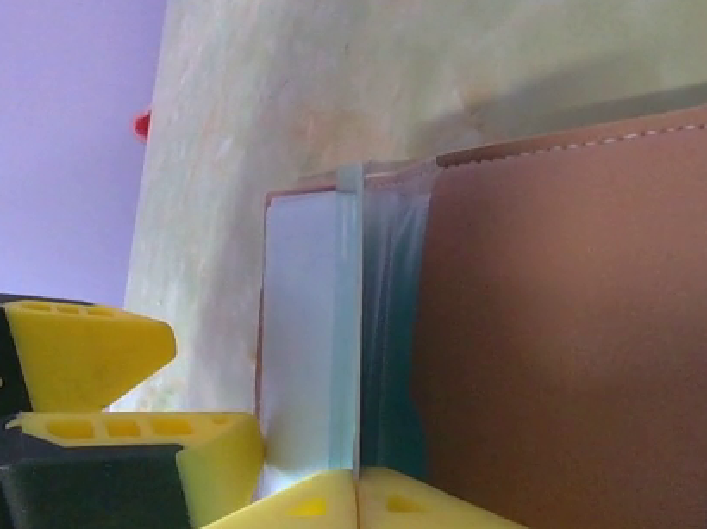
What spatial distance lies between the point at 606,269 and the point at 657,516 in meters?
0.027

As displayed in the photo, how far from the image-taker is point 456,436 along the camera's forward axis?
10.3cm

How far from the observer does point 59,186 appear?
626mm

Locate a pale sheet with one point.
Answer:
(307, 326)

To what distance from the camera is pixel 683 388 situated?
70 mm

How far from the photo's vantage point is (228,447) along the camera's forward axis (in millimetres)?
164

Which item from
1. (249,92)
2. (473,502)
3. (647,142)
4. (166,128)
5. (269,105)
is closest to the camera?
(647,142)

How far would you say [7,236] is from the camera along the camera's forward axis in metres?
0.612

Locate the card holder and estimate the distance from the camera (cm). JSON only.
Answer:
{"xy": [581, 378], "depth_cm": 8.2}

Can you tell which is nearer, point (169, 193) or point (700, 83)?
point (700, 83)

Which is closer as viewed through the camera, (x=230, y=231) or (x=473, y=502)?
(x=473, y=502)

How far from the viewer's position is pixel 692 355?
69 millimetres

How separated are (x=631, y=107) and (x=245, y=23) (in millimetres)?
243

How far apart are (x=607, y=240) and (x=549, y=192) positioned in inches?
0.49

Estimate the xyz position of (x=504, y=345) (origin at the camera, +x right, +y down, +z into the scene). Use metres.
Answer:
(0.021, 0.011, 0.095)

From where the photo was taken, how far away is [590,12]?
0.100 meters

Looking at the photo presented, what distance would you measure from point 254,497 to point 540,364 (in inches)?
4.28

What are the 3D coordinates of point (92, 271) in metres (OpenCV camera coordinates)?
(-0.253, 0.007, 0.646)

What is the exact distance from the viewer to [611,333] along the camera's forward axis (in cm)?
7.8
